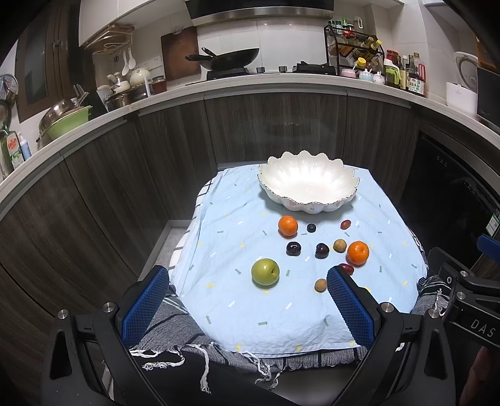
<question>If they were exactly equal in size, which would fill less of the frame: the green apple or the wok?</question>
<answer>the wok</answer>
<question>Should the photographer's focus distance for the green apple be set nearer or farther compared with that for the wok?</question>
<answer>nearer</answer>
